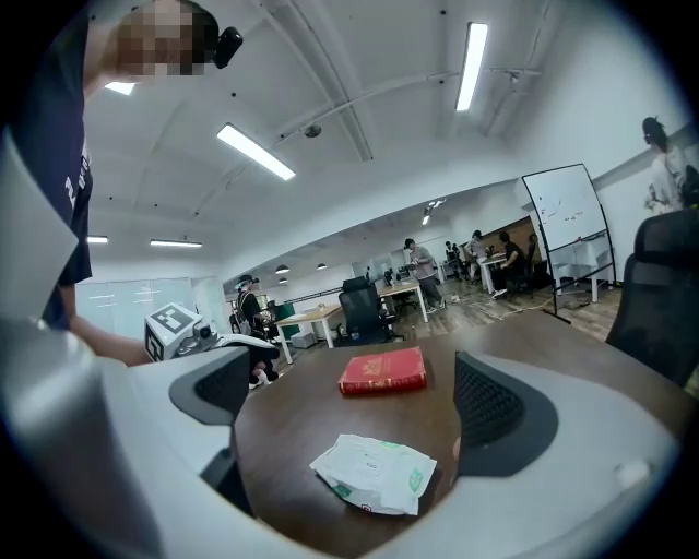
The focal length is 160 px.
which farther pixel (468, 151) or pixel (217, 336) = pixel (468, 151)
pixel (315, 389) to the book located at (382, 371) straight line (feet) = 0.9
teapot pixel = not in frame
